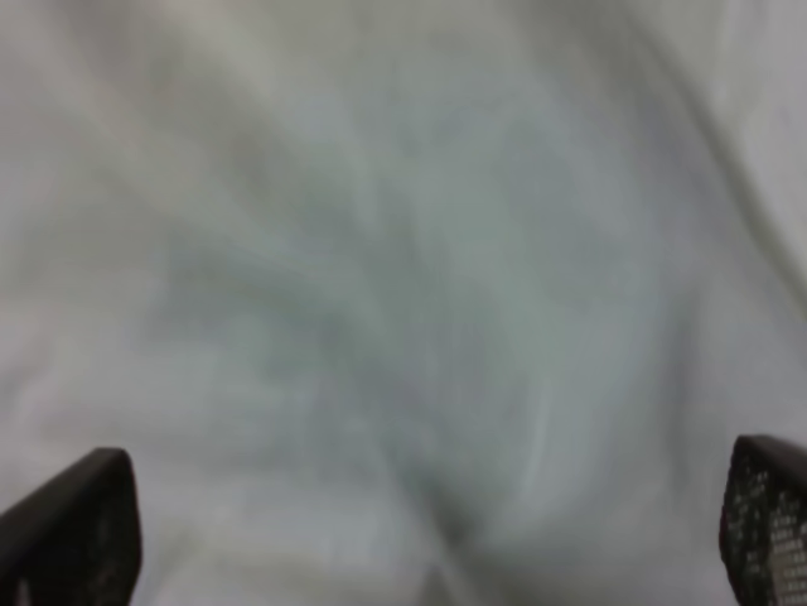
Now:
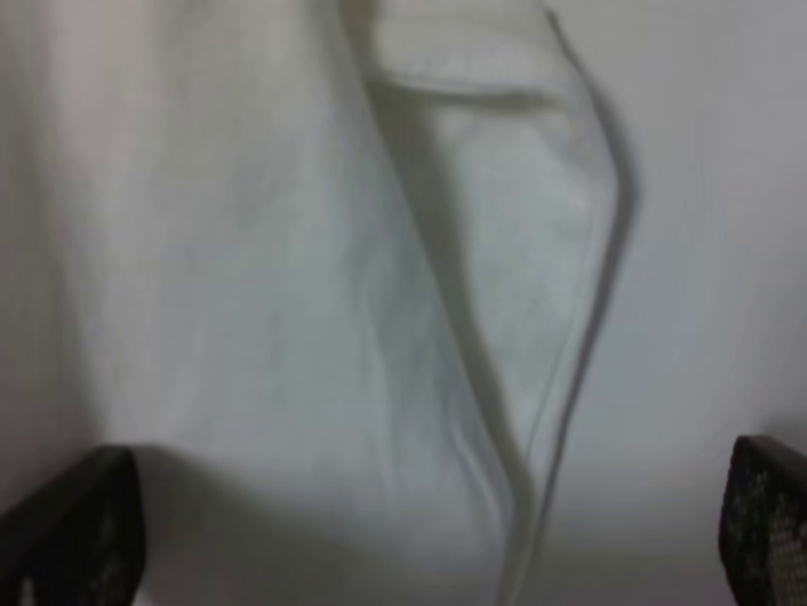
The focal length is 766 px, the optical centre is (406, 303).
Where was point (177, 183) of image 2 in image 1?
out of view
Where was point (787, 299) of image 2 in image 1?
out of view
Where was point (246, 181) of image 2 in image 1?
out of view
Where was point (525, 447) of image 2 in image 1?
out of view
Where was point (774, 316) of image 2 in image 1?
out of view
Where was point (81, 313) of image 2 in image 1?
out of view
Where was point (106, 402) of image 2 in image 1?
out of view
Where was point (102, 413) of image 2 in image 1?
out of view
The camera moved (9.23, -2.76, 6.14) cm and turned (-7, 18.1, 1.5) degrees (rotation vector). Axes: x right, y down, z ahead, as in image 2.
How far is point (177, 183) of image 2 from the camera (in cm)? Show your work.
In image 1: out of view, so can't triangulate
Depth by eye: about 12.1 cm
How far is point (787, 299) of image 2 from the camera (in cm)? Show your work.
In image 1: out of view, so can't triangulate
Depth by eye: about 13.3 cm
